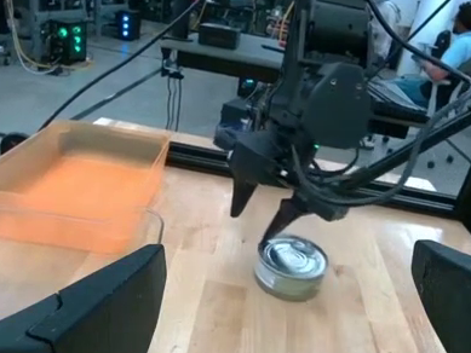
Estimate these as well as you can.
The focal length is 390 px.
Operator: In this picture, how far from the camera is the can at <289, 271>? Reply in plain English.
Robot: Judging by eye, the can at <289, 271> is 445 mm from the camera.
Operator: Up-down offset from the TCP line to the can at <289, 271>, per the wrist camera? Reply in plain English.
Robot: Measured in the wrist cam image, the can at <289, 271>'s vertical distance from the end effector's aim line is 187 mm down.
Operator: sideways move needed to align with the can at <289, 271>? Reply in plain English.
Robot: Taken left-right from the claw, the can at <289, 271> is located 32 mm right.
